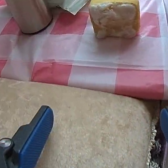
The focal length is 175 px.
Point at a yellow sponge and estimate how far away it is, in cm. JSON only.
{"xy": [114, 16], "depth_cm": 21.0}
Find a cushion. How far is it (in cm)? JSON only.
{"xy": [50, 142], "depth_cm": 11.2}
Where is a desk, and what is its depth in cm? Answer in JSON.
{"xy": [161, 62], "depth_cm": 21.0}
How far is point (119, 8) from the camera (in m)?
0.203
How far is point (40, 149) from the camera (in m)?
0.089
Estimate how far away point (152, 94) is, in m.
0.190
